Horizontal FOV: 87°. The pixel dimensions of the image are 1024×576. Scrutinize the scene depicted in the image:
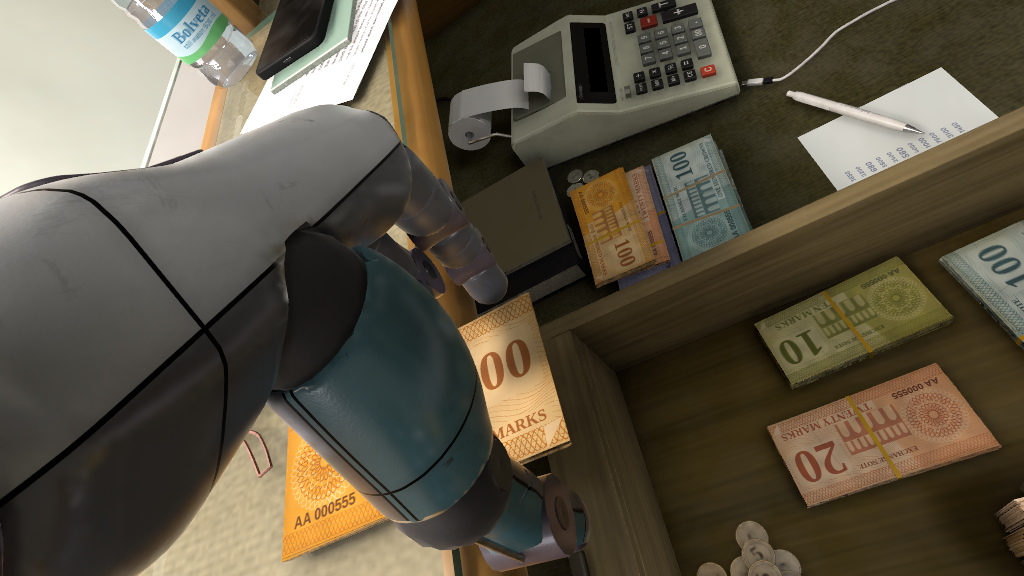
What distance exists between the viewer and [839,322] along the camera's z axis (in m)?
0.447

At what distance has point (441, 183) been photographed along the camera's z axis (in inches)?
8.02

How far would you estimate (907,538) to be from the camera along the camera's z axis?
1.231 ft

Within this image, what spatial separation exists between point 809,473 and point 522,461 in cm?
32.5

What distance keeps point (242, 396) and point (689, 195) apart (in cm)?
54.8

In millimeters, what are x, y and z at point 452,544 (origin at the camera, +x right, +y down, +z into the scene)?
(-13, 58, 120)

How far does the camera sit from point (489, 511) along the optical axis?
0.394 feet

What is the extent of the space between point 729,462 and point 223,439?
0.456 metres

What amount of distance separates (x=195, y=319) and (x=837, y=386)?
485 mm

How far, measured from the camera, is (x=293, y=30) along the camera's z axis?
49.1cm

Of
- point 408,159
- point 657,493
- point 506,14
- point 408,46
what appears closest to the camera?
point 408,159

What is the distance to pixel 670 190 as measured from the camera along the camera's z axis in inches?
22.83

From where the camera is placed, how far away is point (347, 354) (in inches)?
3.68

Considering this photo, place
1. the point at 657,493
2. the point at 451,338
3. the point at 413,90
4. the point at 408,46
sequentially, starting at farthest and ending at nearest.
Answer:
the point at 657,493
the point at 408,46
the point at 413,90
the point at 451,338

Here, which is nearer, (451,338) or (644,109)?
(451,338)

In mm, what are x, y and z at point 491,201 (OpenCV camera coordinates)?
(-27, -113, 701)

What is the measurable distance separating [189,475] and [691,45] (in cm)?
72.2

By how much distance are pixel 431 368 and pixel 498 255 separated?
0.549 metres

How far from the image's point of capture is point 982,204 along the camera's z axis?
0.418m

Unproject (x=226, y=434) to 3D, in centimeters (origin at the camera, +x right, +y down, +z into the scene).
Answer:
(-4.1, 2.1, 7.8)

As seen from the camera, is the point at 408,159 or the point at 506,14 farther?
the point at 506,14

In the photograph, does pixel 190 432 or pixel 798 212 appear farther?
pixel 798 212

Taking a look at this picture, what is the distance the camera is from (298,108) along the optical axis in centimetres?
44.3
